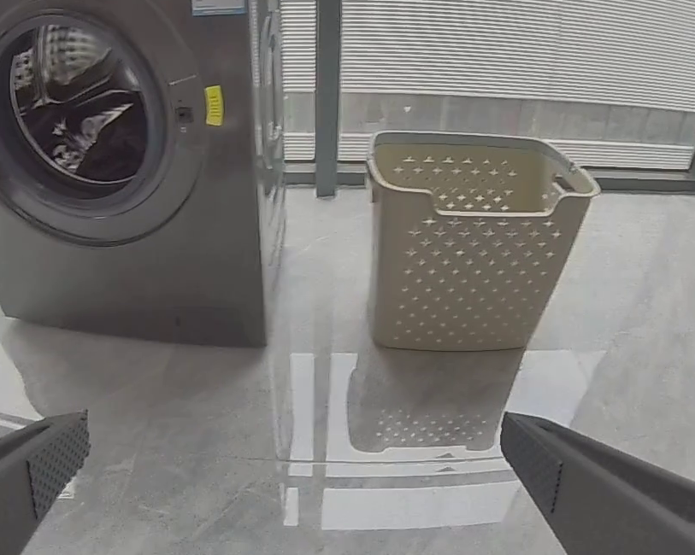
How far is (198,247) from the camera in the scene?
0.681 metres

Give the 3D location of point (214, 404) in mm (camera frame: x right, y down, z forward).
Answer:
(-220, 222, 739)

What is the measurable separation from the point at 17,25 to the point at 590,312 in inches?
47.75

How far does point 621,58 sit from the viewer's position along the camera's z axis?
1221 millimetres

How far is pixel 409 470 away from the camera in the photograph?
0.674 metres

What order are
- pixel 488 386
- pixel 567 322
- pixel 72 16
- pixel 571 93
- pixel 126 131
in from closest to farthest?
pixel 72 16
pixel 126 131
pixel 488 386
pixel 567 322
pixel 571 93

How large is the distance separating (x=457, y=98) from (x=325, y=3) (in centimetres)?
51.9

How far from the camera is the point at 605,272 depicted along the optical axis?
1088 millimetres

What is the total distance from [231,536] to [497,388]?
0.504 m

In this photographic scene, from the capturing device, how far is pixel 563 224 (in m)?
0.690

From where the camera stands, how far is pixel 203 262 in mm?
700

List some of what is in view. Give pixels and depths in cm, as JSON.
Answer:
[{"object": "basket", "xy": [474, 242], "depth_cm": 70.4}]

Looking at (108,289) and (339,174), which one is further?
(339,174)

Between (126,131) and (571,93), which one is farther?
(571,93)

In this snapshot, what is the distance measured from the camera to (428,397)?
0.785 m

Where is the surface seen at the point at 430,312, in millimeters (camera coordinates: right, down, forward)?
(148, 64, 802)

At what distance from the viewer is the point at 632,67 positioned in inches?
49.02

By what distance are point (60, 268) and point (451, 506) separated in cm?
75.8
